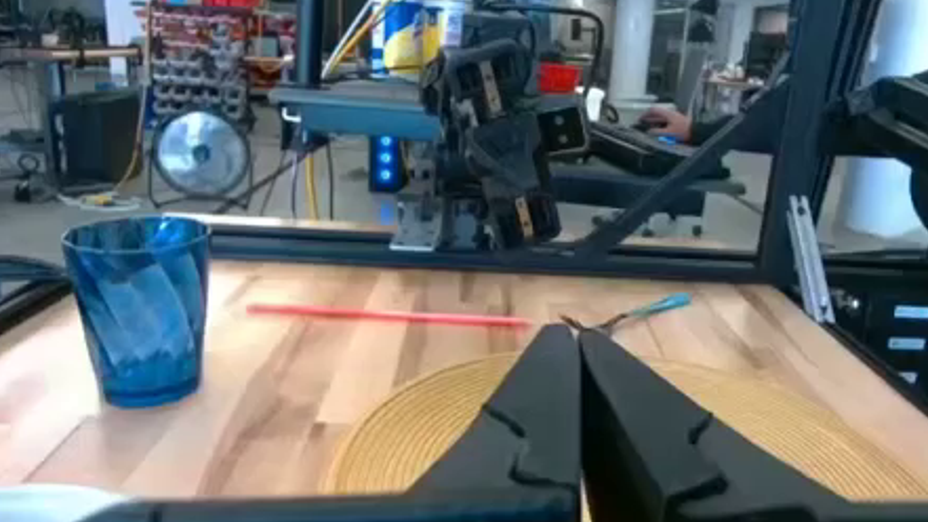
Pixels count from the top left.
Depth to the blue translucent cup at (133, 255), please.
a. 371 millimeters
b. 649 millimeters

a. 371 millimeters

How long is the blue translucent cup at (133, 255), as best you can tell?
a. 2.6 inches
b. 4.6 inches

b. 4.6 inches

